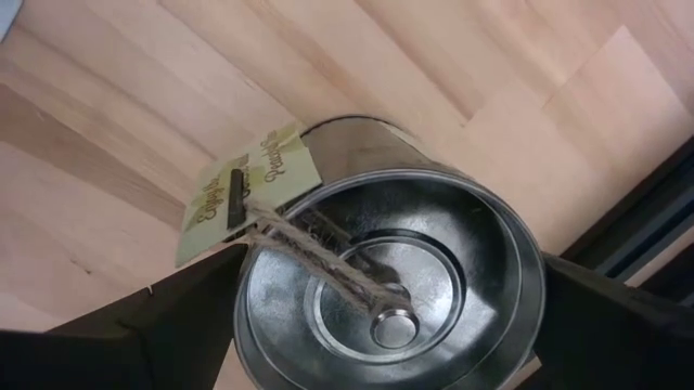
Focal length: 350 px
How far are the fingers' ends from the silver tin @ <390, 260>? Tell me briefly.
Close to 2.1 cm.

